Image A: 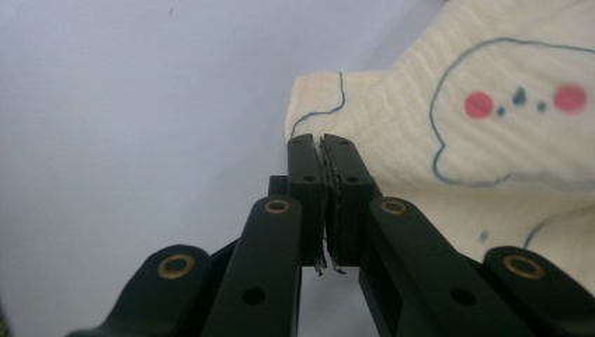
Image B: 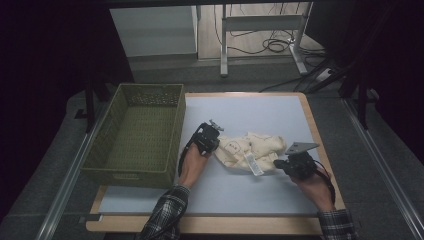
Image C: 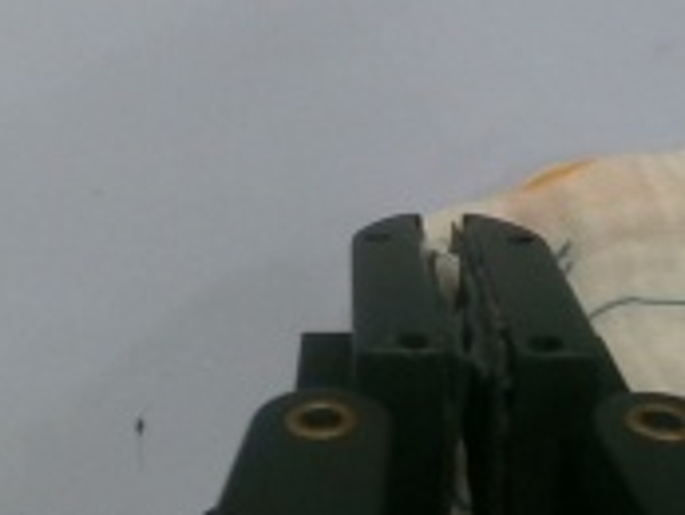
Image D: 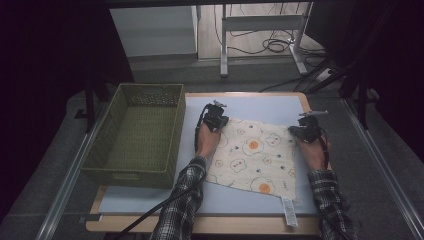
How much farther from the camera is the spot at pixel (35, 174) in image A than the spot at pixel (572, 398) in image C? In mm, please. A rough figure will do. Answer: 71 millimeters
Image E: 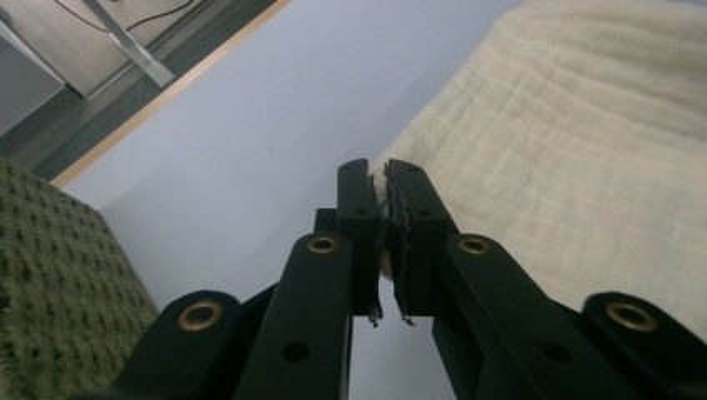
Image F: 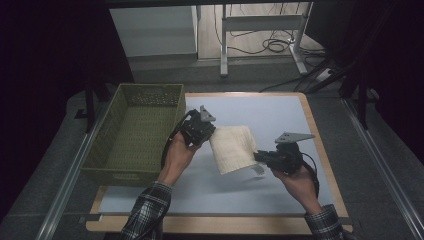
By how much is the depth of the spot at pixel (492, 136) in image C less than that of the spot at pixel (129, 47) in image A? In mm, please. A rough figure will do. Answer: 37 millimeters
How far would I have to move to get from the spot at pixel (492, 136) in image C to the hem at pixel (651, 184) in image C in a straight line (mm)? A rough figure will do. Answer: 25 millimeters
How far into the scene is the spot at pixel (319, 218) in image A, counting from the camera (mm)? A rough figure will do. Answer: 86 millimeters
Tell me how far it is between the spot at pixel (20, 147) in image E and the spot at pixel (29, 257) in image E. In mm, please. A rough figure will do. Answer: 1576 millimeters
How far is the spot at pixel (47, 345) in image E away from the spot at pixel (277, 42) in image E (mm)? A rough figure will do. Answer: 297 millimeters
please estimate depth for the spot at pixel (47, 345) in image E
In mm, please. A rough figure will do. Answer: 145 millimeters
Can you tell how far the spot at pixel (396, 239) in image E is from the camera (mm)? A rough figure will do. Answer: 92 millimeters
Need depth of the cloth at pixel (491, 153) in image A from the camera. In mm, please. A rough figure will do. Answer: 113 millimeters
